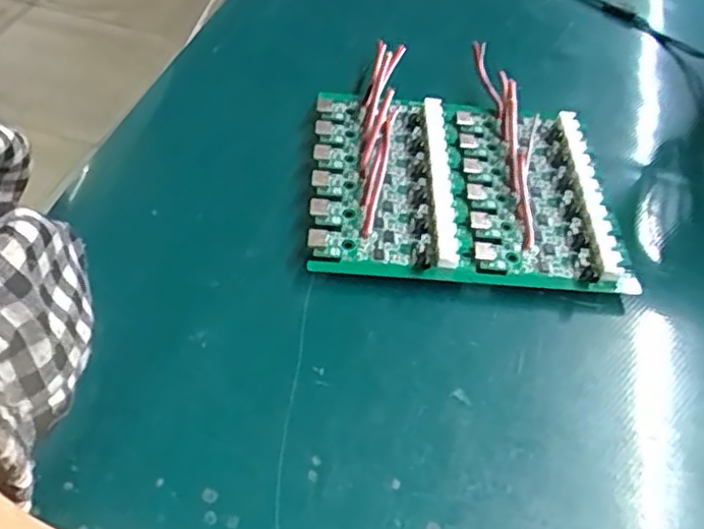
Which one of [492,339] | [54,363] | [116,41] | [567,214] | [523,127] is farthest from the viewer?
[116,41]

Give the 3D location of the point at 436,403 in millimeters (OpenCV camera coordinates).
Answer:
(28, 46, 233)

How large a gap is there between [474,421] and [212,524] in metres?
0.089

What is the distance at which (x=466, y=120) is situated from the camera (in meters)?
0.315

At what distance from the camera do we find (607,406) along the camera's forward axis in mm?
237

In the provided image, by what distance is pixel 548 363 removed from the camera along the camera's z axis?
0.248m

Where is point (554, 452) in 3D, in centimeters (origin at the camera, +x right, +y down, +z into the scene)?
(6.6, 6.1, 22.6)

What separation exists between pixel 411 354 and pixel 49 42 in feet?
5.481

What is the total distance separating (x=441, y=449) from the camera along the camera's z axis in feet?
0.728

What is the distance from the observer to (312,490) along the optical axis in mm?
210

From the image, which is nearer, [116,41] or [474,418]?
[474,418]

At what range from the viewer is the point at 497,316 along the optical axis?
0.258 metres

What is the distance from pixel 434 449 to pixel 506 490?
0.082 ft

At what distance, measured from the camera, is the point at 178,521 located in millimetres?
200

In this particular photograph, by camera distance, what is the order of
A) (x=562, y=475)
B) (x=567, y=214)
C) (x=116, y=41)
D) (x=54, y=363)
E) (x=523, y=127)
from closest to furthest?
(x=54, y=363), (x=562, y=475), (x=567, y=214), (x=523, y=127), (x=116, y=41)

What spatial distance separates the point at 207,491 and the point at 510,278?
0.132 meters

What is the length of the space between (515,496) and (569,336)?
68mm

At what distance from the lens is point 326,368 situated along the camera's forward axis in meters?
0.237

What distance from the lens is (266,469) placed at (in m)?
0.213

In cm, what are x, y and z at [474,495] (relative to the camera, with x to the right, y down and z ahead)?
(3.8, 7.1, 21.4)

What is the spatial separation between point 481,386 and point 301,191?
0.110m

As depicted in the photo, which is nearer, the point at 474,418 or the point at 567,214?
the point at 474,418

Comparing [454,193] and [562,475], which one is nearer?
[562,475]
